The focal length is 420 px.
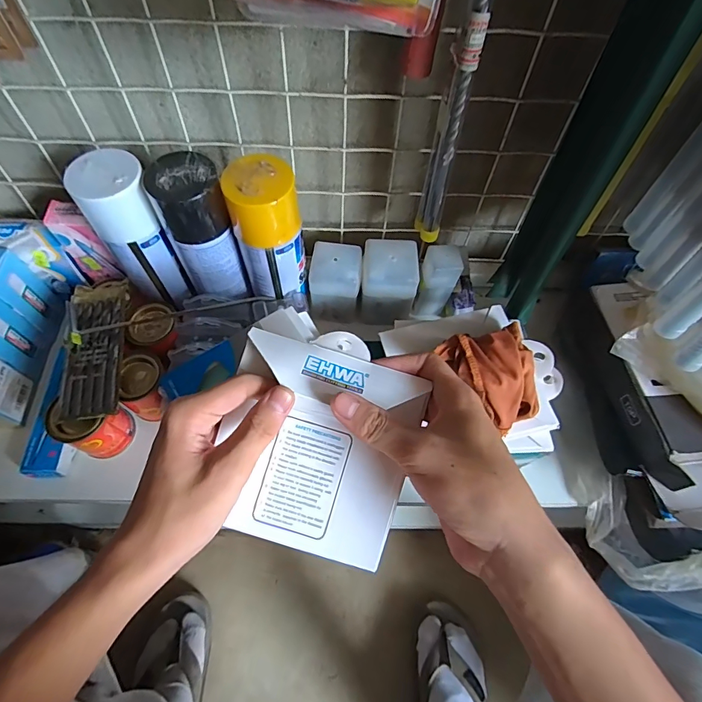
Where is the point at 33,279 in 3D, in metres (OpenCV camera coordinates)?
(-0.358, -0.081, 0.471)

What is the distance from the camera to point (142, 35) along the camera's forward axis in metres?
0.359

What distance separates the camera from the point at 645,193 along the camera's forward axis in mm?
385

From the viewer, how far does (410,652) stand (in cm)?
65.1

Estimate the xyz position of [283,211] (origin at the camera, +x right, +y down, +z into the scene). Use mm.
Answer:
(-60, -125, 373)

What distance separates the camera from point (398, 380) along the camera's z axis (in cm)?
28.3

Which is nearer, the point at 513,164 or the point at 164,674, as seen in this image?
the point at 513,164

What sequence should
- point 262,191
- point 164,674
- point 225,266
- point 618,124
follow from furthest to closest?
point 164,674 → point 225,266 → point 262,191 → point 618,124

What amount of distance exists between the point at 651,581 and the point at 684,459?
0.122 m

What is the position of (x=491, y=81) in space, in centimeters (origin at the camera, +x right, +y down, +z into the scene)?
(13.5, -25.8, 40.0)

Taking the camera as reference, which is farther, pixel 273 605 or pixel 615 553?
pixel 273 605

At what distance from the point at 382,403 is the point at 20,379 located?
42.2 centimetres

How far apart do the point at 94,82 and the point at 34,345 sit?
0.285 meters

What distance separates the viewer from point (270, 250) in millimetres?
397

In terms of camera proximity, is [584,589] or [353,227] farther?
[353,227]

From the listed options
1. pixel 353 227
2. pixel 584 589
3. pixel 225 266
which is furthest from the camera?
pixel 353 227

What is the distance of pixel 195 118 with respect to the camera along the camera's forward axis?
414 millimetres

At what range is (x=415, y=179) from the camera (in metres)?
0.465

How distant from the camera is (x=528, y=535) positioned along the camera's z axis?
205mm

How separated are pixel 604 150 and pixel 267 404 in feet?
0.936

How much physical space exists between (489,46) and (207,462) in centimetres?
42.8

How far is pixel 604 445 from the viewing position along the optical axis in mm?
427

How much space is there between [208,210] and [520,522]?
33.5 centimetres
